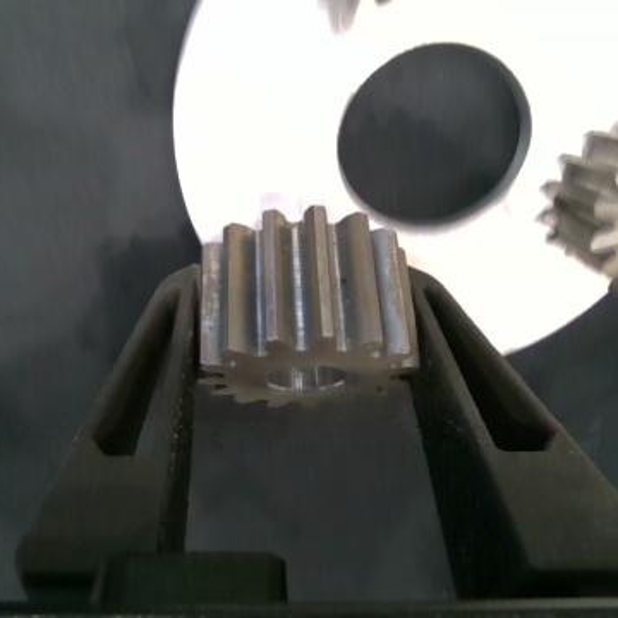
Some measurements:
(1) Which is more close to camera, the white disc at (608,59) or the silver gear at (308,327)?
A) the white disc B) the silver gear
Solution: B)
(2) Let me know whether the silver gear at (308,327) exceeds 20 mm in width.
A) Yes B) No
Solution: A)
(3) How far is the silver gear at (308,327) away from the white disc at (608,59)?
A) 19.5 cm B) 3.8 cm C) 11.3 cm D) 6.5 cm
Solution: C)
